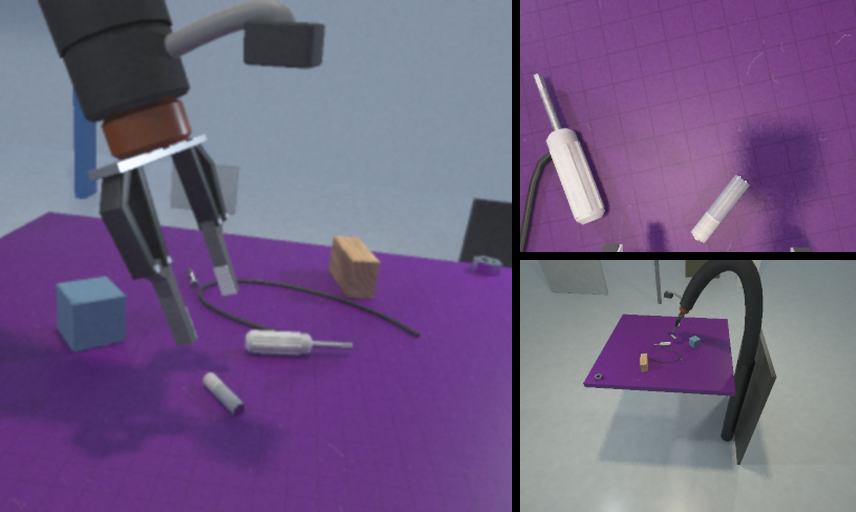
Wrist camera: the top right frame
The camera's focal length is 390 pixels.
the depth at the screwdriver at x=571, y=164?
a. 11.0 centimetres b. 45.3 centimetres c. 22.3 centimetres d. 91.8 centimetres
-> c. 22.3 centimetres
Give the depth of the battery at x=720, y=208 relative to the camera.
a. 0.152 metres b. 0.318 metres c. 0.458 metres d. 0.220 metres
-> d. 0.220 metres
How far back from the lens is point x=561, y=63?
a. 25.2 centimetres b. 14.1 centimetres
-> a. 25.2 centimetres
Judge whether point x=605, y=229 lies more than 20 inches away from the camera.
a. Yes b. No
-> b. No
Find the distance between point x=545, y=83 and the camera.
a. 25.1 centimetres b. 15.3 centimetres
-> a. 25.1 centimetres
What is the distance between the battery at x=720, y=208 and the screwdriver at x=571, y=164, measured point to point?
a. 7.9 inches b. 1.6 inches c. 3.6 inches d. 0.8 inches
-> c. 3.6 inches
